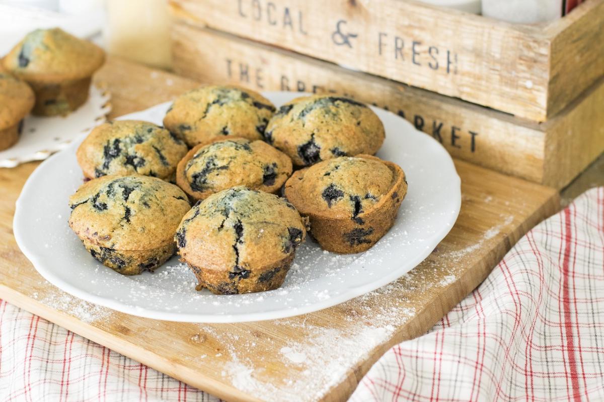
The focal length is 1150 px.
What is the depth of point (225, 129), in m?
0.761
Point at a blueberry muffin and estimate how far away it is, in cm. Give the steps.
Location: (239, 240)
Edges: (178, 250), (305, 229)
Size in pixels = sqrt((305 - 178)^2 + (250 - 229)^2) = 129 px
Actual size ≈ 7.3 cm
Distance from the camera = focal length * actual size / size in pixels = 1150 * 7.3 / 129 = 65.1 cm
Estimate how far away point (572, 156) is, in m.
0.818
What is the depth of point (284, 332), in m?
0.659
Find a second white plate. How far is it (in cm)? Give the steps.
Location: (307, 267)
Edges: (29, 258), (455, 218)
Size in pixels = sqrt((455 - 29)^2 + (258 - 218)^2) = 428 px
Actual size ≈ 25.6 cm
Distance from the camera = focal length * actual size / size in pixels = 1150 * 25.6 / 428 = 68.8 cm
